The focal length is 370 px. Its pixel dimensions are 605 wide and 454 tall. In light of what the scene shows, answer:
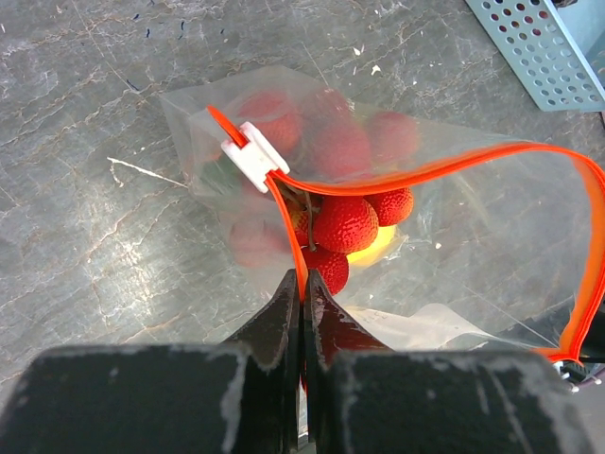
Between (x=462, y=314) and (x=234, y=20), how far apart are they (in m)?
0.41

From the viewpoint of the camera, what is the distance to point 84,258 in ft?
0.99

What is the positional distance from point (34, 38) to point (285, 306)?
0.30m

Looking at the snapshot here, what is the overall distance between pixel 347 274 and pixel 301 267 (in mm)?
111

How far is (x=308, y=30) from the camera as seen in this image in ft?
1.08

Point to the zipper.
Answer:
(444, 170)

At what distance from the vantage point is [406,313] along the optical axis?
42.5 cm

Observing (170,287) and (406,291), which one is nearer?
(170,287)

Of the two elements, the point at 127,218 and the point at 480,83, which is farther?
the point at 480,83

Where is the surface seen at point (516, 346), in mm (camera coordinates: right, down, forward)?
(278, 161, 488)

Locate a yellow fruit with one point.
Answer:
(375, 248)

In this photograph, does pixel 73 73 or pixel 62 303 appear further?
pixel 62 303

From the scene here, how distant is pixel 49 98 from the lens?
0.904 ft

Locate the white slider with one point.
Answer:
(254, 154)

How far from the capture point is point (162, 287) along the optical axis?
32.8cm

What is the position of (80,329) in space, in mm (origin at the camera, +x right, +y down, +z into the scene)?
(-194, 88, 312)

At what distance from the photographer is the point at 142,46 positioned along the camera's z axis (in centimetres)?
28.9

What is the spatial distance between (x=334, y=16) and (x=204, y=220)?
0.22 meters

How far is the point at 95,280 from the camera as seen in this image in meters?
0.31

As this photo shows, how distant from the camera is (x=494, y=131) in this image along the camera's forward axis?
1.369 feet
